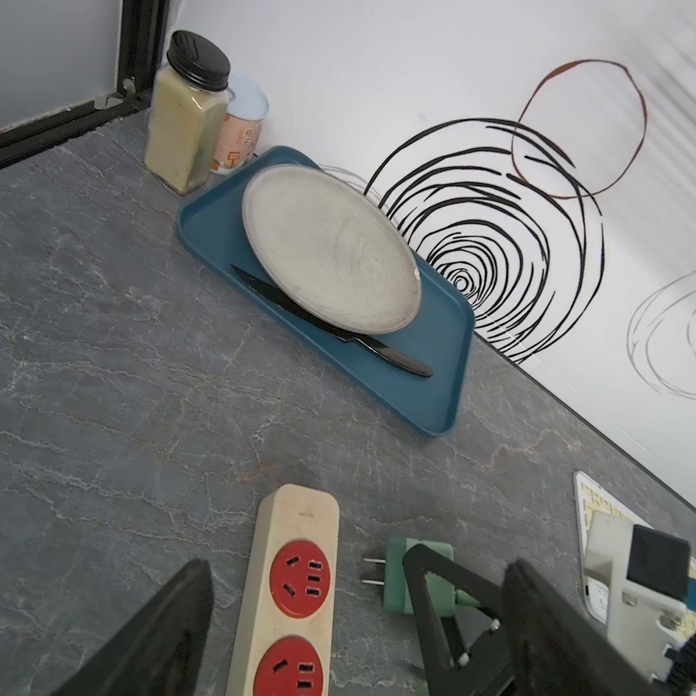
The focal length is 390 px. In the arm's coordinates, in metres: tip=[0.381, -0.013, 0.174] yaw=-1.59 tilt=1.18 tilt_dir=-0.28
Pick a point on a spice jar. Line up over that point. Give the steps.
Spice jar: at (186, 115)
Going straight down, the gripper lands at: (193, 620)
Error right in the image ≈ -0.095 m
Error up in the image ≈ 0.297 m
Image right, in the arm's axes = (cos(yaw), sin(yaw)) = (cos(-1.59), sin(-1.59)) = (-0.019, -1.000)
Image up, in the arm's axes = (-sin(yaw), cos(yaw)) = (1.000, -0.019)
Move = error right × image right + error up × image up = -0.095 × (-0.019, -1.000) + 0.297 × (1.000, -0.019) = (0.299, 0.089) m
New position = tip + move = (0.381, -0.013) + (0.299, 0.089) = (0.680, 0.076) m
Length of the move = √(0.299² + 0.089²) = 0.312 m
Lined up before the move (within 0.02 m)? 0.312 ≥ 0.02, so no
